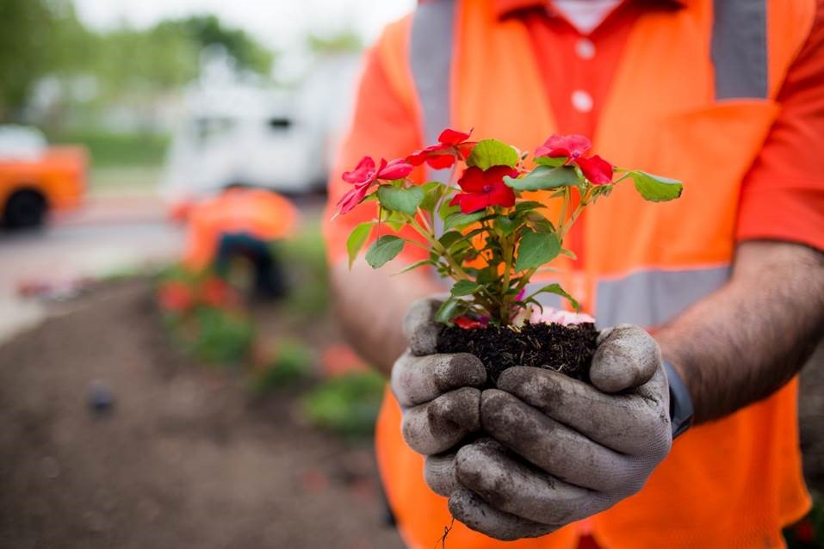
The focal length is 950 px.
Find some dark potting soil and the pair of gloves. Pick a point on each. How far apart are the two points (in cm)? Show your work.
Dark potting soil: pixel (525, 347), depth ≈ 62.0 cm
Pair of gloves: pixel (533, 428), depth ≈ 58.0 cm
Difference in the image plane ≈ 4.7 cm
Depth difference = 62.0 - 58.0 = 4.0 cm
Straight-line distance = √(difference in the image plane² + depth difference²) = √(4.7² + 4.0²) = 6.2 cm
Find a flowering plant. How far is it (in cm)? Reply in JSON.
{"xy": [487, 217], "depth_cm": 61.3}
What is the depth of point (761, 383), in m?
0.71
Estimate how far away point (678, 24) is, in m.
0.79
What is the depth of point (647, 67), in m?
0.79
